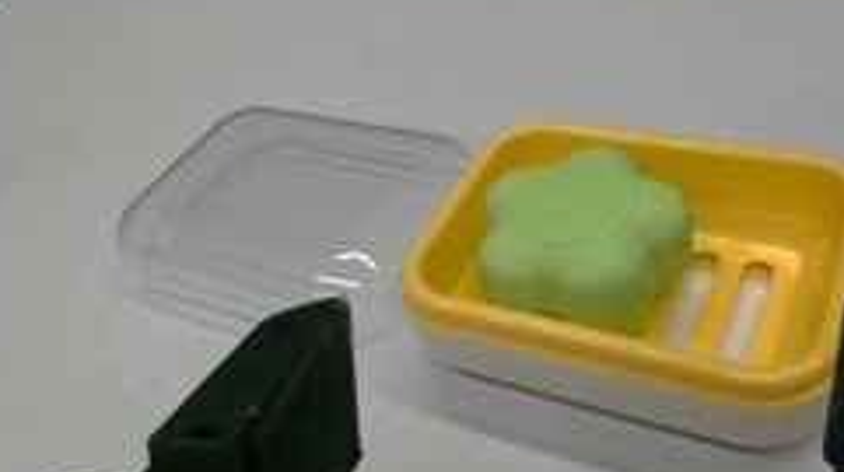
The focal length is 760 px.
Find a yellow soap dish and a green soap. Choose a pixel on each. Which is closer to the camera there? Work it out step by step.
Yellow soap dish: at (723, 372), depth: about 18.9 cm
Green soap: at (586, 242), depth: about 21.2 cm
Comparison: 18.9 < 21.2
Closer to the camera: yellow soap dish
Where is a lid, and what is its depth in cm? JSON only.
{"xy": [274, 225], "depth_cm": 31.5}
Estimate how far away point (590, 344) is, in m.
0.202
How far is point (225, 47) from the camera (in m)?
0.426
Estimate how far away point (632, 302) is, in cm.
21.1
